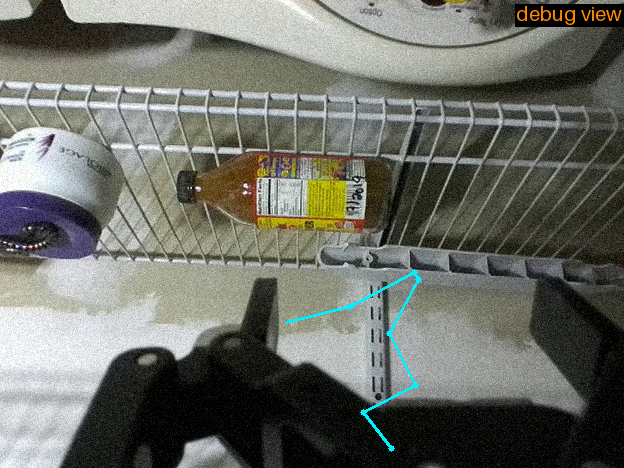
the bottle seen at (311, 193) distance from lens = 40.9 centimeters.
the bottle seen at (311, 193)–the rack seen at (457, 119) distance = 13.9 centimeters.
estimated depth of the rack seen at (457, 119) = 40.7 centimeters.
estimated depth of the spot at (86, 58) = 86.3 centimeters.
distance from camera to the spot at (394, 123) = 41.7 centimeters.
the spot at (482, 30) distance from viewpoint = 51.4 centimeters.
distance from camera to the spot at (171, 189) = 51.6 centimeters.
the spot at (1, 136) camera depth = 44.7 centimeters.
